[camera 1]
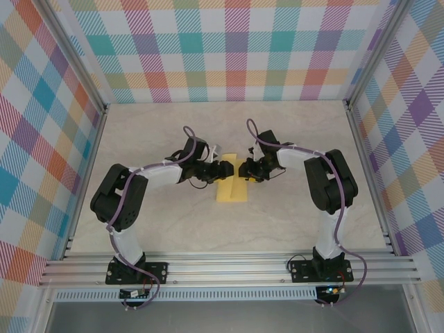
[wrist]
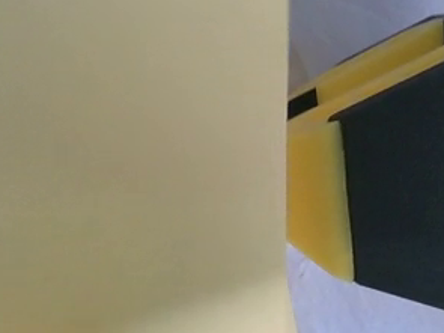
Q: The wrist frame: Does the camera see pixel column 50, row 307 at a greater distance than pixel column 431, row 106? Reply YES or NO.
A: YES.
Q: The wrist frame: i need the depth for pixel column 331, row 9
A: About 19.3 cm.
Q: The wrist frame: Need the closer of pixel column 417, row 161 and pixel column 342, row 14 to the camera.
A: Pixel column 417, row 161.
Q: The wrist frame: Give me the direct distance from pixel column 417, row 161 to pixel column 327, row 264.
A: About 3.0 cm.
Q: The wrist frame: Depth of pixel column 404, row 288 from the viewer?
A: About 12.0 cm.
